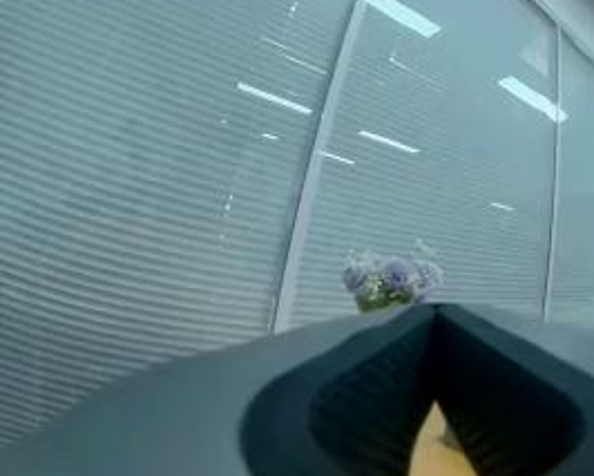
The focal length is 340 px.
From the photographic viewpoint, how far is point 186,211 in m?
0.779

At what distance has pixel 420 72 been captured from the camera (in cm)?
89.9

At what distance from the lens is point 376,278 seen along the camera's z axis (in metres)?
0.445

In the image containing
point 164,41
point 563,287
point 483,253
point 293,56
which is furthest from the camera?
point 563,287

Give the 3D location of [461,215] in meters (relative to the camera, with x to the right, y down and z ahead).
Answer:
(0.509, -0.054, 0.987)

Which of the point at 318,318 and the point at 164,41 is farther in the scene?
the point at 318,318

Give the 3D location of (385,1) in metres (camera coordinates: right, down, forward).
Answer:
(0.224, -0.717, 0.841)

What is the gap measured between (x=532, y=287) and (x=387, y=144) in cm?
84.3

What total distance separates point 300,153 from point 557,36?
4.830 ft

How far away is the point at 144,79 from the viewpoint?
0.717m

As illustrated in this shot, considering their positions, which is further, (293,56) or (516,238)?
(516,238)

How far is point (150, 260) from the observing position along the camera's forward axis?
768 mm

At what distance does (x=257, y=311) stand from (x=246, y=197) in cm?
26.3

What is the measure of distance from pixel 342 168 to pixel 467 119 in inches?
19.60

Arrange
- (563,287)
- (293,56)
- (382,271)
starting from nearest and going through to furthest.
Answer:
(382,271)
(293,56)
(563,287)

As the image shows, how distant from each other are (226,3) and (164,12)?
0.151m

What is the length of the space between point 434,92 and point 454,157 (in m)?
0.223

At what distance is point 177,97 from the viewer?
74.2 centimetres

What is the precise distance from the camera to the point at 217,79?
2.494 feet

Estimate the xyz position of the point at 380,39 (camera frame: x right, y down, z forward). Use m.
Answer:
(0.213, -0.575, 0.850)

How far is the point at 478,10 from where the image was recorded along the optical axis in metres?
0.947

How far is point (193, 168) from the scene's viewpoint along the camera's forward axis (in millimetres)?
771

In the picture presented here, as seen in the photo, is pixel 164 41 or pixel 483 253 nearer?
pixel 164 41
